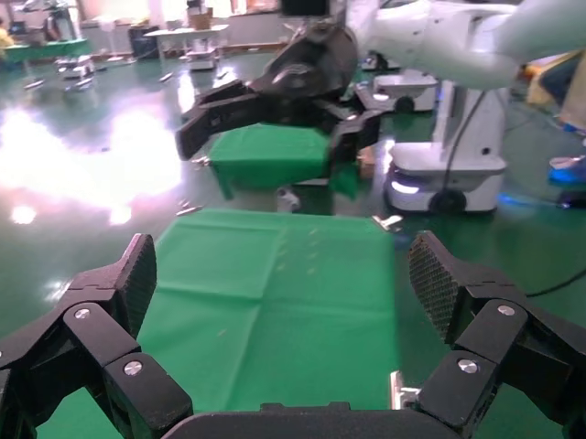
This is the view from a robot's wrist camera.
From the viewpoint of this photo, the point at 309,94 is 30 cm away.
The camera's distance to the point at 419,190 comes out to 214 cm.
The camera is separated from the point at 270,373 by 64 cm.
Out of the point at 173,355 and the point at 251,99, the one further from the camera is the point at 173,355.
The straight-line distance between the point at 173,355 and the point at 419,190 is 176 cm.
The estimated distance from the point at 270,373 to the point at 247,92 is 48 cm.
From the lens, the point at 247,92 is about 31 cm away.
